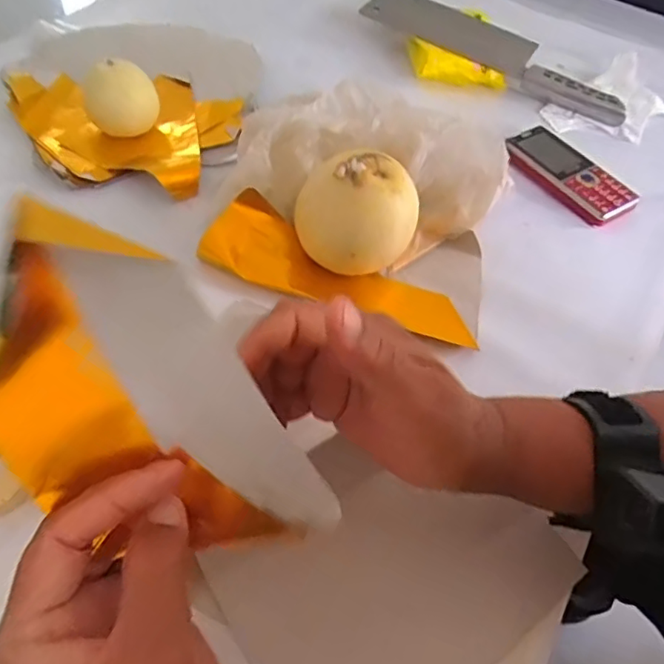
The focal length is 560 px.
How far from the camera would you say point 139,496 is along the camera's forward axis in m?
0.196

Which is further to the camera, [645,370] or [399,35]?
[399,35]

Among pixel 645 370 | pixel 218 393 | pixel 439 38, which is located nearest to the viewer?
pixel 218 393

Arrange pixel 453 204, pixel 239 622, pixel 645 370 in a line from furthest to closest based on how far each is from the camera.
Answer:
pixel 453 204, pixel 645 370, pixel 239 622

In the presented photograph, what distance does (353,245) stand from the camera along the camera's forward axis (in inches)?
15.09

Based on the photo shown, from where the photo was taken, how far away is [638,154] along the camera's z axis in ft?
1.733

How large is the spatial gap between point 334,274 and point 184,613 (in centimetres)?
27.3

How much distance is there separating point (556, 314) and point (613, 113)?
0.242m

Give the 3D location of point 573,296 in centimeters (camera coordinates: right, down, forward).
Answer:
(18.7, -2.8, 43.5)

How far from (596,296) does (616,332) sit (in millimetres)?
36

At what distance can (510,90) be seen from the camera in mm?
554

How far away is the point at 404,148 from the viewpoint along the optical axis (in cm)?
44.3

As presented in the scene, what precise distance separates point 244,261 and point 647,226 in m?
0.334

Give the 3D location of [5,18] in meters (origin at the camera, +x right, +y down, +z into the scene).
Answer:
(-1.095, -1.050, 1.887)

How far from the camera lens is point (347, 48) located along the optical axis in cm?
58.1

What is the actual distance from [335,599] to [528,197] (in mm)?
364

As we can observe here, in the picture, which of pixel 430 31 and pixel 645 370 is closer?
pixel 645 370

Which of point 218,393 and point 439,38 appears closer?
point 218,393

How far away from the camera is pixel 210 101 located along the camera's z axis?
51.9cm

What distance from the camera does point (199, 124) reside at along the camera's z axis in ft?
1.658

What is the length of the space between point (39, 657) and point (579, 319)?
0.387 metres

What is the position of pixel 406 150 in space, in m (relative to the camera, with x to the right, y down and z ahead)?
(0.059, -0.144, 0.444)

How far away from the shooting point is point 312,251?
0.407 meters
